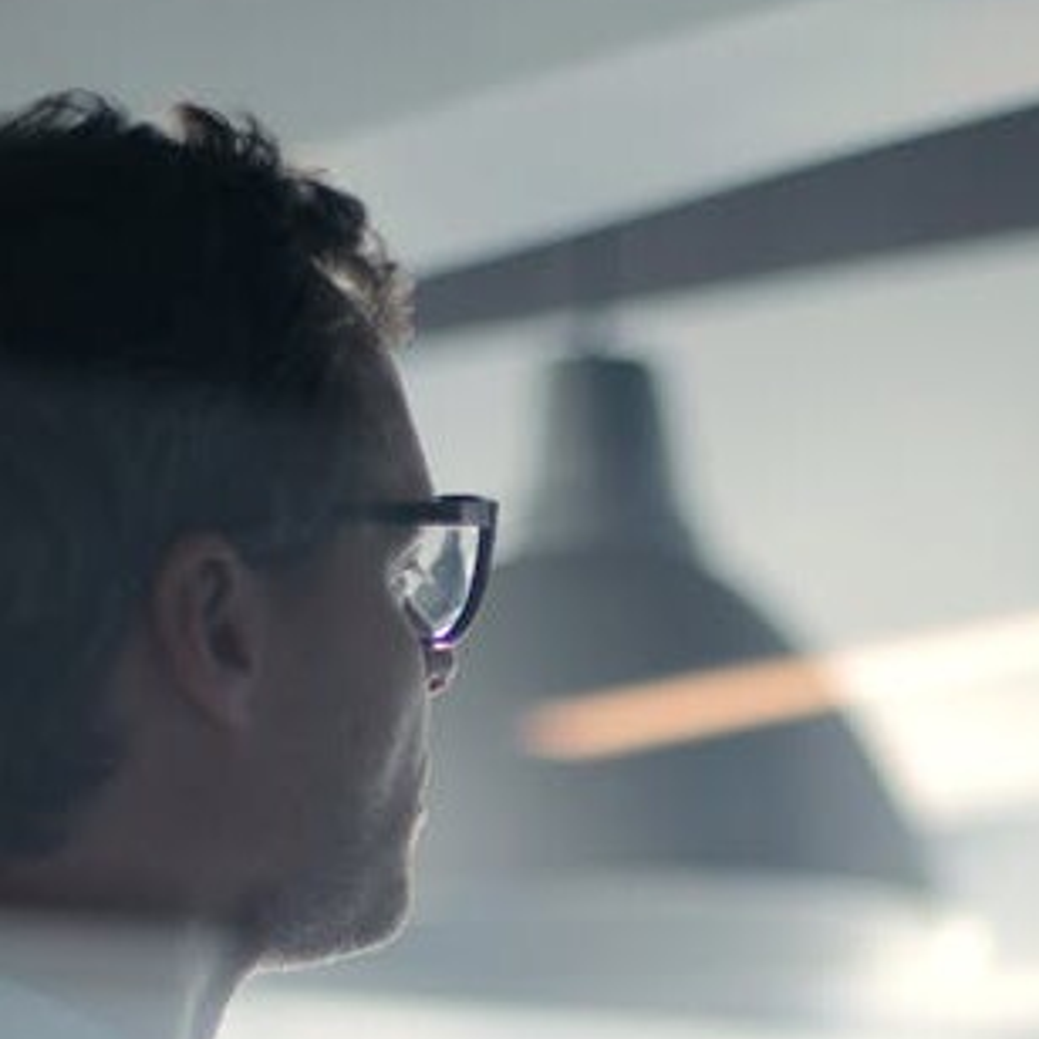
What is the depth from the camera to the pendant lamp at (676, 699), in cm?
279.2
